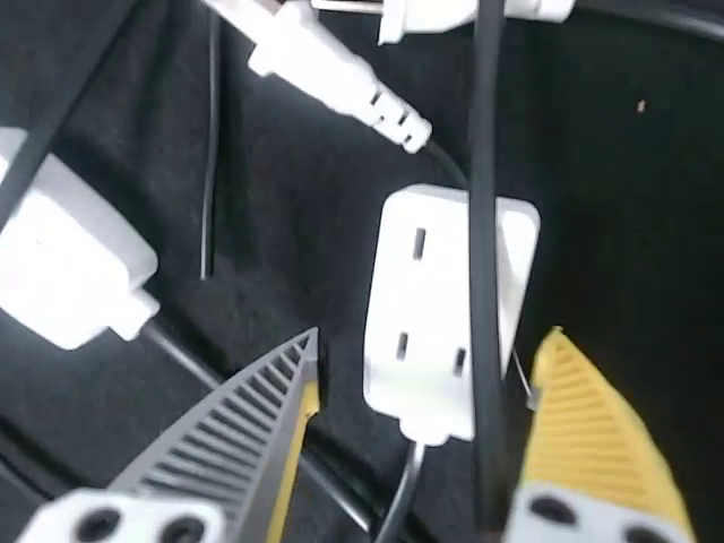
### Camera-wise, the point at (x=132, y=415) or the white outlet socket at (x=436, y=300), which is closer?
The white outlet socket at (x=436, y=300)

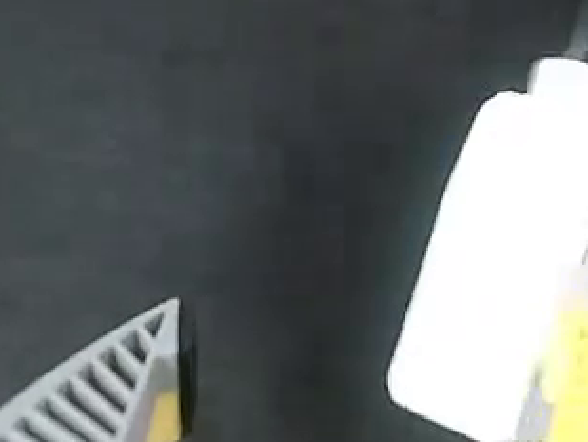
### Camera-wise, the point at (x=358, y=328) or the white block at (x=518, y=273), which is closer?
The white block at (x=518, y=273)

